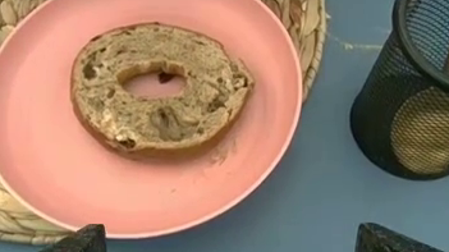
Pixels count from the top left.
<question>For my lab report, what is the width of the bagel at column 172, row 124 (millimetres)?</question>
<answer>About 113 mm</answer>
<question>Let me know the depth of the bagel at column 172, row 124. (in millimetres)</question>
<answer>About 245 mm</answer>
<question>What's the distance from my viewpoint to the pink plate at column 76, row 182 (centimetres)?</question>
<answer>About 25.3 cm</answer>
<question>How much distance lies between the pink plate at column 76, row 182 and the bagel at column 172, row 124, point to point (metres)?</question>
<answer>About 0.069 m</answer>
